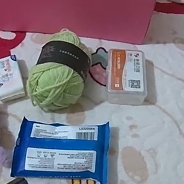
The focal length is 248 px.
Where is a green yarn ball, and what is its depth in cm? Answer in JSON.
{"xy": [57, 75], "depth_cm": 30.8}
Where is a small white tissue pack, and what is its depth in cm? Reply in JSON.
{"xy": [9, 80], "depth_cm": 35.4}
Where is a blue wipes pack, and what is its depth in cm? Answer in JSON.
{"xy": [60, 153], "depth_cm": 30.3}
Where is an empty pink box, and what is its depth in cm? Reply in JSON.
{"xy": [72, 7], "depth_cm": 36.2}
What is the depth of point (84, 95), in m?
0.37
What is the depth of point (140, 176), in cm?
31.9
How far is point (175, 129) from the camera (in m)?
0.35
